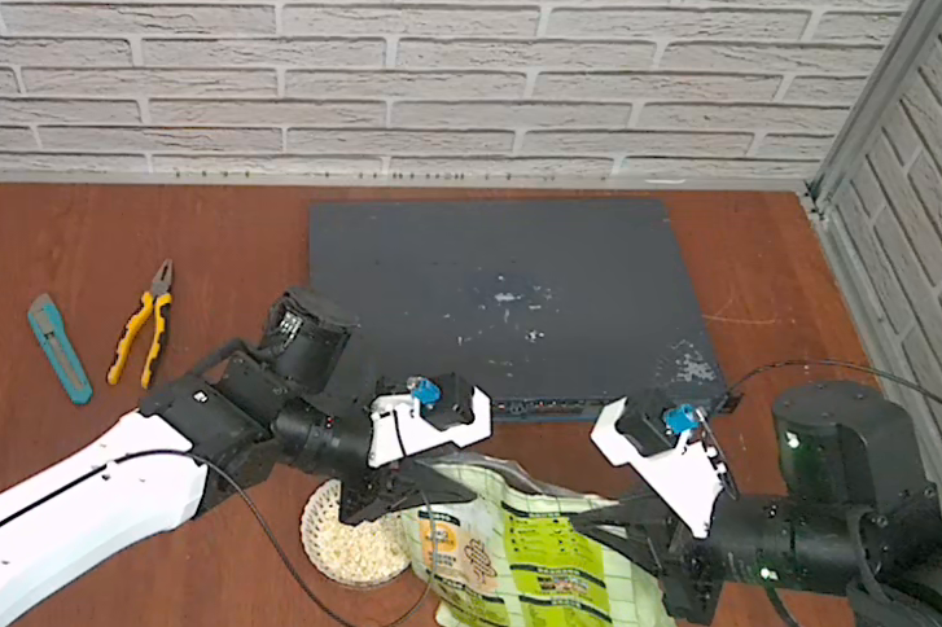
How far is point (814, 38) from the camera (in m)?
1.095
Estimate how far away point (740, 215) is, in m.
1.213
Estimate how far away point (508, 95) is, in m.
1.168
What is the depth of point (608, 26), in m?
1.094
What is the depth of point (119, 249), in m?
1.166
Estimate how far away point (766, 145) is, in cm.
122.7
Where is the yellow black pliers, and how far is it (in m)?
(156, 299), 1.092 m
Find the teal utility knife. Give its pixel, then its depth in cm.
(44, 314), 108.4 cm
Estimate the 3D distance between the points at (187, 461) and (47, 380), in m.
0.524
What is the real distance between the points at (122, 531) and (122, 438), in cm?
5.6
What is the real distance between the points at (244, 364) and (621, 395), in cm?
25.0
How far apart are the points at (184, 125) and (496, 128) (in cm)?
40.2
